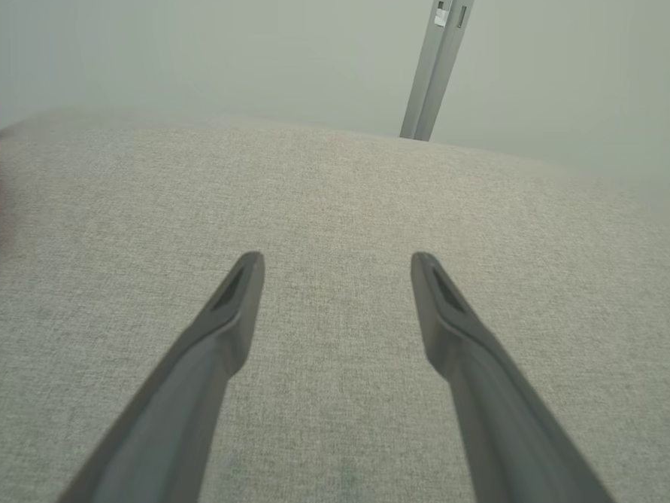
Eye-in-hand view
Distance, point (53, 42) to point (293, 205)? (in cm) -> 69.1 cm
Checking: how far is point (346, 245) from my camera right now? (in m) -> 0.258 m
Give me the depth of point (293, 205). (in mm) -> 284 mm
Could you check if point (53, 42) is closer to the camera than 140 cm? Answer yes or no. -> yes
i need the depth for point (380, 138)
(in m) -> 0.436 m
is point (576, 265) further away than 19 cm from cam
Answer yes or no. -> yes
